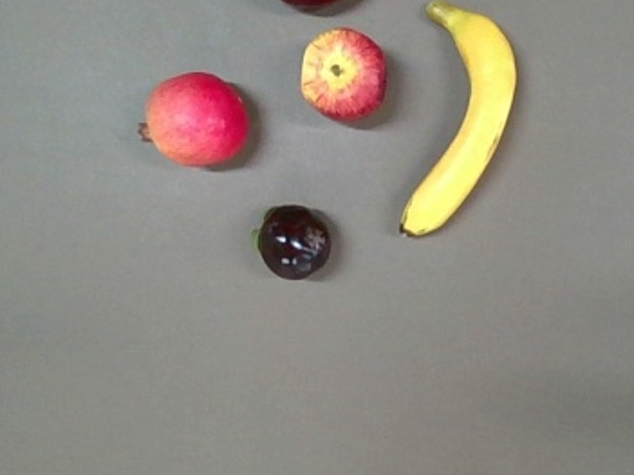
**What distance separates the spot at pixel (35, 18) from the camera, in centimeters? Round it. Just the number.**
65

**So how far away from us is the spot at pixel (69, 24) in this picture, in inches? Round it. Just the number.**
25

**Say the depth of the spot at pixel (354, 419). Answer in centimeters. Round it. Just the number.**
62

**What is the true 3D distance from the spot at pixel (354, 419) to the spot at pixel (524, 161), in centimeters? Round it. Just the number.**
27

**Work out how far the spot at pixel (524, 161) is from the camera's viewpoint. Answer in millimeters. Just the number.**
575

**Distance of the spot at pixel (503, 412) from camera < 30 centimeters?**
no

